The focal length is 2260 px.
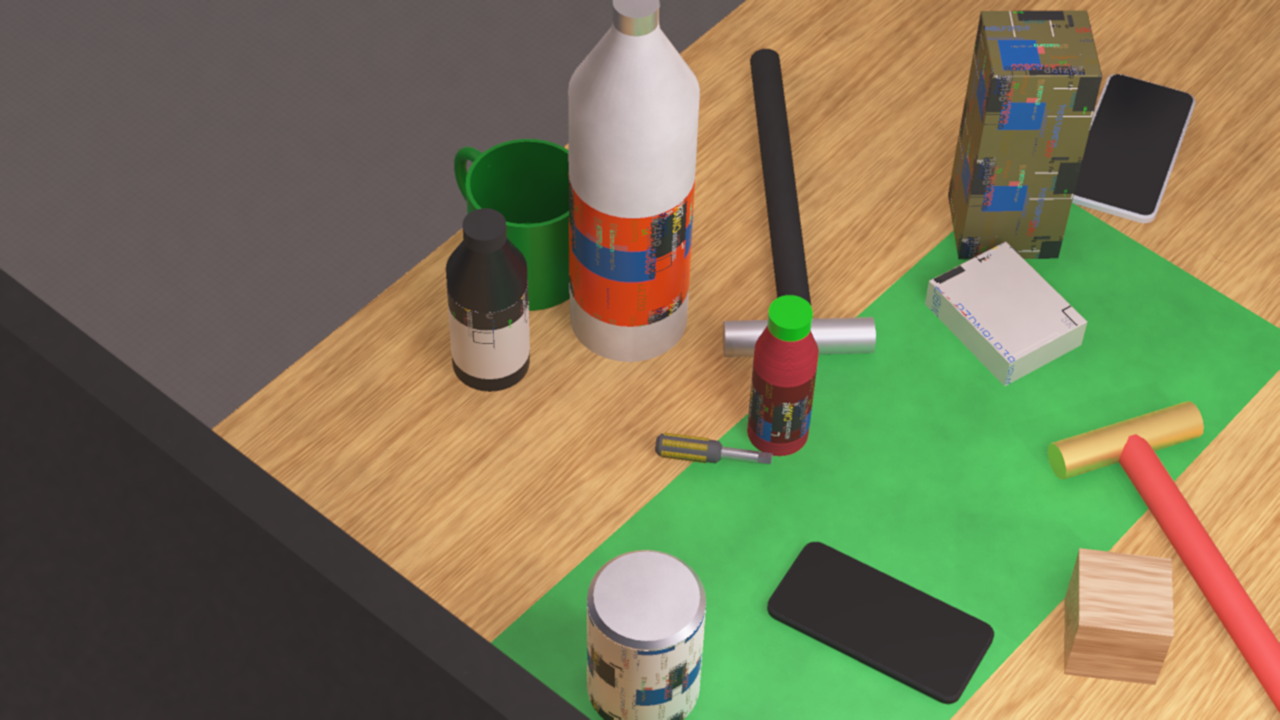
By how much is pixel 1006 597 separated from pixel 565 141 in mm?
1284

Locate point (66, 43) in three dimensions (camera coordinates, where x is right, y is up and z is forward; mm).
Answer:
(-708, 391, 2797)

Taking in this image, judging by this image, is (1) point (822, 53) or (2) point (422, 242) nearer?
(1) point (822, 53)

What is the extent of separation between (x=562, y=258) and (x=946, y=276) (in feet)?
0.941

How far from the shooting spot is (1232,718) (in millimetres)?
1485

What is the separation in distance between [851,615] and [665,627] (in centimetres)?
18.1

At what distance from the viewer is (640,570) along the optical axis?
4.650 ft

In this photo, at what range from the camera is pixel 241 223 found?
2.611 metres

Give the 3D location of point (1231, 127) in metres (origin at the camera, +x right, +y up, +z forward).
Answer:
(0.479, 0.188, 1.834)

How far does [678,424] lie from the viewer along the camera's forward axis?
5.350 ft

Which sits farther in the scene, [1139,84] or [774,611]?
[1139,84]

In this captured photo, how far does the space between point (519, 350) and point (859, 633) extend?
1.055ft

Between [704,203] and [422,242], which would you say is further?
[422,242]

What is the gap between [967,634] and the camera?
1.512 metres

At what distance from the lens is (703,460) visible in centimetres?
159.9

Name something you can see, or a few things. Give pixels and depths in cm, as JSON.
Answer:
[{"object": "bottle", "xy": [631, 188], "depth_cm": 152.4}, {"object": "box", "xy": [1005, 313], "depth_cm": 166.6}]

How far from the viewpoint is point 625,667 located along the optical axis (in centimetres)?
140.5

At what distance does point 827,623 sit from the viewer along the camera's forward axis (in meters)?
1.515
